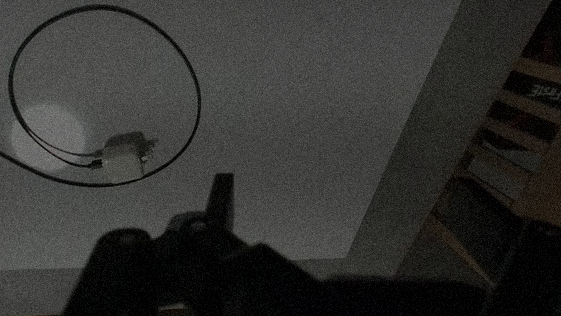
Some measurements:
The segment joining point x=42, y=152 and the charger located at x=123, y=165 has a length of 100 millimetres.
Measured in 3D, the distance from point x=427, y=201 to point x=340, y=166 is 233 millimetres.
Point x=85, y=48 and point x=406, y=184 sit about 562 millimetres from each other.
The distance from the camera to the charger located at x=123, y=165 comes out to 508 millimetres.
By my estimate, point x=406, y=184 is 728 millimetres from the camera.
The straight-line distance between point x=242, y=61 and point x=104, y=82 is 169 millimetres.
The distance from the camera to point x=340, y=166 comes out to 652 millimetres.
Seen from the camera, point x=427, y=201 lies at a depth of 775 millimetres.
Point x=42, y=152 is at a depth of 495 millimetres.
